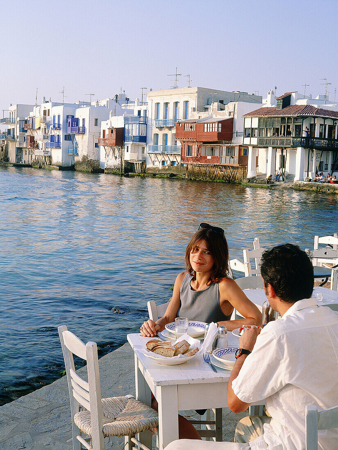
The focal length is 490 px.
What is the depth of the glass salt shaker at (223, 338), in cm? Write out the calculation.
Endpoints: (222, 326), (222, 347)
Physical size ≈ 10.6 cm
Size in the image = 347 - 326 = 21 px
Depth = focal length * physical size / size in the image = 490 * 10.6 / 21 = 247.3 cm
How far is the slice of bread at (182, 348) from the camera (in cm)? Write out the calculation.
Endpoints: (174, 354), (190, 345)
Physical size ≈ 8.7 cm
Size in the image = sqrt((190 - 174)^2 + (354 - 345)^2) = 18 px
Depth = focal length * physical size / size in the image = 490 * 8.7 / 18 = 236.8 cm
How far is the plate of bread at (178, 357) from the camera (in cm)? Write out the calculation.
Endpoints: (150, 358), (200, 341)
Physical size ≈ 24.9 cm
Size in the image = sqrt((200 - 150)^2 + (358 - 341)^2) = 53 px
Depth = focal length * physical size / size in the image = 490 * 24.9 / 53 = 230.2 cm
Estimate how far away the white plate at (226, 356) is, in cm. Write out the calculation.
Endpoints: (212, 354), (234, 354)
Physical size ≈ 10.7 cm
Size in the image = 234 - 212 = 22 px
Depth = focal length * physical size / size in the image = 490 * 10.7 / 22 = 238.3 cm
